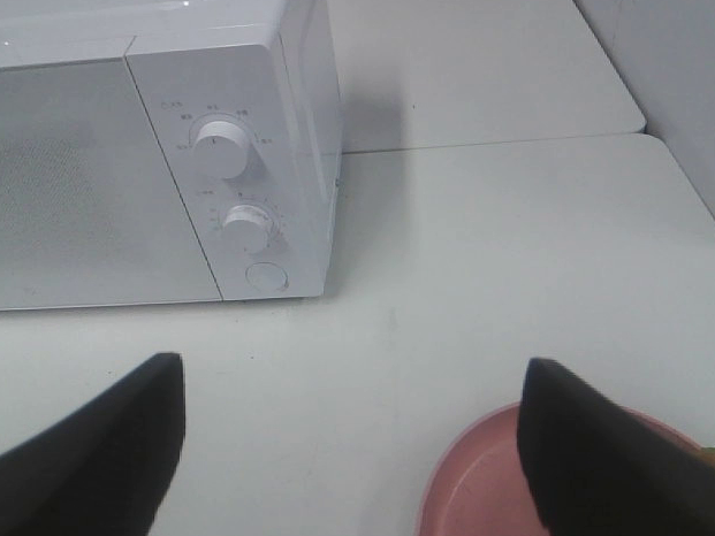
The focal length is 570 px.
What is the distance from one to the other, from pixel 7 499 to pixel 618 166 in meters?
0.634

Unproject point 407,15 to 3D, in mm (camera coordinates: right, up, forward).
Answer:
(79, 405, 914)

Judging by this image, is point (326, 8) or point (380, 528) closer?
point (380, 528)

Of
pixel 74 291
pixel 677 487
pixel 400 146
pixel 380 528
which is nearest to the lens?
pixel 677 487

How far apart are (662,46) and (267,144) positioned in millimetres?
467

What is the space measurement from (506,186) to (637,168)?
135mm

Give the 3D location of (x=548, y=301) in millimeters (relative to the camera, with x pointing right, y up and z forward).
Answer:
(161, -28, 489)

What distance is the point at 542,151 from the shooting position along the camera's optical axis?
633 mm

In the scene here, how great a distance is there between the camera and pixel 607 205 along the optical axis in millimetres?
563

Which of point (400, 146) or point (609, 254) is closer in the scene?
point (609, 254)

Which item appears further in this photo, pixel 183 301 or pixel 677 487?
pixel 183 301

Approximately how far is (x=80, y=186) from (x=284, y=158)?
0.156 metres

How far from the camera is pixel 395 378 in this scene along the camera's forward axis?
1.488ft

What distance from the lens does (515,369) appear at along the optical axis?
447mm

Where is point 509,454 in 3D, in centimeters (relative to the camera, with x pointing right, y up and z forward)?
(10.3, -12.6, 39.6)

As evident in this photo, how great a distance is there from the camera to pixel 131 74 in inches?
14.20

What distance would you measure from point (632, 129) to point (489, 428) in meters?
0.417

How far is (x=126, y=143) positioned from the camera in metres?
0.397

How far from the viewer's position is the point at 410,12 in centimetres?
92.2

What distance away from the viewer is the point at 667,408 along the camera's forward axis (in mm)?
411

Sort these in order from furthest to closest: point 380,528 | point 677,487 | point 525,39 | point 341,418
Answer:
point 525,39, point 341,418, point 380,528, point 677,487

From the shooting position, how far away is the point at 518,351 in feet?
1.505
